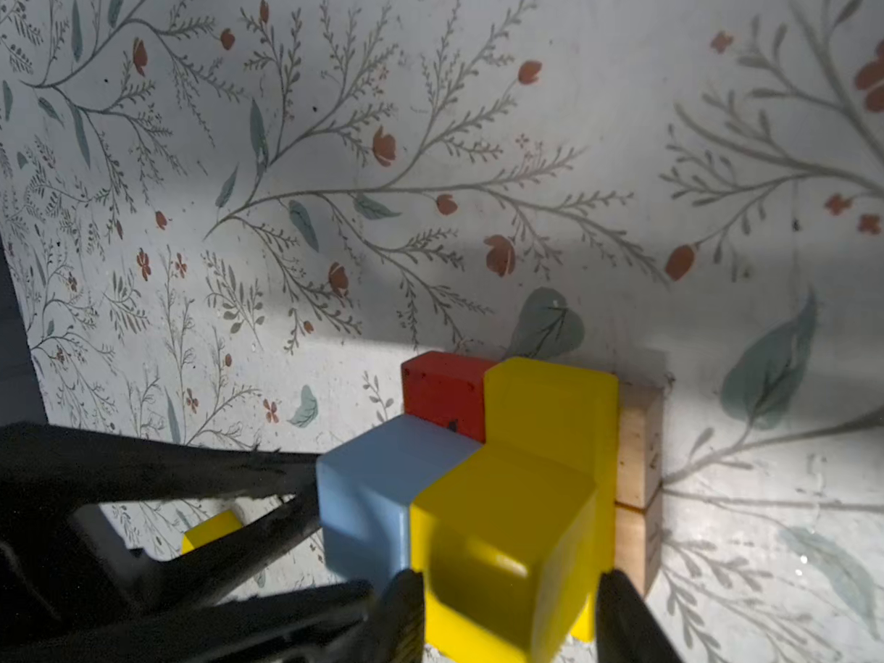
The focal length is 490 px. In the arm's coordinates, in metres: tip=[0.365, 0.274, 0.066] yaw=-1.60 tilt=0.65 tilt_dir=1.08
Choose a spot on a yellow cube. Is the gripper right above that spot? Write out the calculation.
Yellow cube: pixel (502, 534)
Going straight down, the gripper lands at: (506, 596)
Gap right in the picture ≈ 0.001 m
Gap up in the picture ≈ 0.014 m
Picture right, in the arm's axes = (cos(yaw), sin(yaw)) = (cos(-1.60), sin(-1.60)) = (-0.029, -1.000)
Picture up, in the arm's axes = (-sin(yaw), cos(yaw)) = (1.000, -0.029)
Move = gap right × picture right + gap up × picture up = 0.001 × (-0.029, -1.000) + 0.014 × (1.000, -0.029) = (0.014, -0.001) m
Target = tip + move = (0.365, 0.274) + (0.014, -0.001) = (0.379, 0.273) m
Distance to move = √(0.014² + (-0.001)²) = 0.014 m
Lined up (within 0.02 m)? 0.014 < 0.02, so yes
